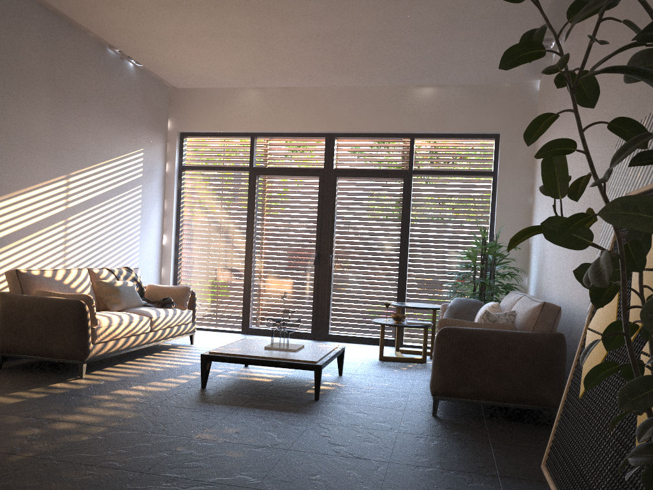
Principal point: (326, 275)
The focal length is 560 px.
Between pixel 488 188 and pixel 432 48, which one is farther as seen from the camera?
pixel 488 188

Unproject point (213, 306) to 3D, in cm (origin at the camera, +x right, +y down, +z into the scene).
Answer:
(-167, 45, 838)

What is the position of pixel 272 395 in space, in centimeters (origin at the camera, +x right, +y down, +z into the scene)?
(-45, 98, 467)

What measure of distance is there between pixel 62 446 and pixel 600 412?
113 inches

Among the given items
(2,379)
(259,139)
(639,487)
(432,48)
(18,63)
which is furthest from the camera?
(259,139)

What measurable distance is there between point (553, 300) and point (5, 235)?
17.3 feet

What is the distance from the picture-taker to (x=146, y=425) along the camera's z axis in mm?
3693

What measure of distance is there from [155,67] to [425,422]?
5508 mm

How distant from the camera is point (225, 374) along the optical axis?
17.7 ft

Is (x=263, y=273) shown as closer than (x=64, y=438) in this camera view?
No

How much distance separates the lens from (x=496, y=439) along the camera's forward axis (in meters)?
3.79

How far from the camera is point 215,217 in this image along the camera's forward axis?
8.35 meters

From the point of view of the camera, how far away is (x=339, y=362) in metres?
5.60

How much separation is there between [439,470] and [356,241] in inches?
198

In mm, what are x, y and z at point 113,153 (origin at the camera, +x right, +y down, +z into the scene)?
(-2639, -1517, 6987)

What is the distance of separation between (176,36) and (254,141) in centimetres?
229

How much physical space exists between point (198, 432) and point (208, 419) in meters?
0.30

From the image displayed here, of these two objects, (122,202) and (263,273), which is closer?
(122,202)

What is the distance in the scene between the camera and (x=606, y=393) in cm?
259

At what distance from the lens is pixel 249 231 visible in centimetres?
817

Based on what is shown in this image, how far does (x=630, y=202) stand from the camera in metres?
1.22

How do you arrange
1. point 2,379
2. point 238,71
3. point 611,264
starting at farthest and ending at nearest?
point 238,71, point 2,379, point 611,264

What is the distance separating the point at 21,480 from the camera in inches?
108
